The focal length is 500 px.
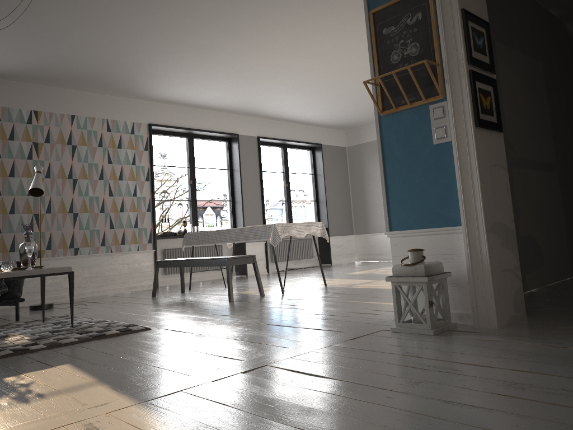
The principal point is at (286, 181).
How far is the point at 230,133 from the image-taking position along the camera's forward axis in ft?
29.9

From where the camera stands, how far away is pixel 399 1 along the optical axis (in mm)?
3395

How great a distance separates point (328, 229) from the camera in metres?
10.6

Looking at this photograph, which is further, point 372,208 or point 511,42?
point 372,208

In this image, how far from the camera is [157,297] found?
619cm

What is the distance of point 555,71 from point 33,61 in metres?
6.18

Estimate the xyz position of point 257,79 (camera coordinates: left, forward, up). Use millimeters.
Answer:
(439, 7404, 1515)

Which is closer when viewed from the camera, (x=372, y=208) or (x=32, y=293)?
(x=32, y=293)

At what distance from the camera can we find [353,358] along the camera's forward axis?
2.39 meters

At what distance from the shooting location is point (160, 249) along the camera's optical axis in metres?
8.18

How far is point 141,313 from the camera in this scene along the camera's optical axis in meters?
4.75

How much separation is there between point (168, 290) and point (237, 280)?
138cm

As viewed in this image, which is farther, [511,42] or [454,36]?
[511,42]

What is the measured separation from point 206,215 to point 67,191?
38902 mm

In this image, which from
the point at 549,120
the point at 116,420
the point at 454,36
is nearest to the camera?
the point at 116,420

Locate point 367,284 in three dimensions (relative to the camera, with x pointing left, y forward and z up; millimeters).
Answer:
(-959, 5832, -1219)

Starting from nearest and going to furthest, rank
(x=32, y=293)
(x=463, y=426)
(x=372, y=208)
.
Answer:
(x=463, y=426) < (x=32, y=293) < (x=372, y=208)

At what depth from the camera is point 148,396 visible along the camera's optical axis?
2.02 metres

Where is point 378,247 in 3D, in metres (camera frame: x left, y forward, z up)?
(-1.99, 10.73, -1.44)

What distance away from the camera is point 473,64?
9.98 ft

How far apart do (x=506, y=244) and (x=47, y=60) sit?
560cm

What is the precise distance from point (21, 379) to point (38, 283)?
180 inches

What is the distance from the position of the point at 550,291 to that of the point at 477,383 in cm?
270
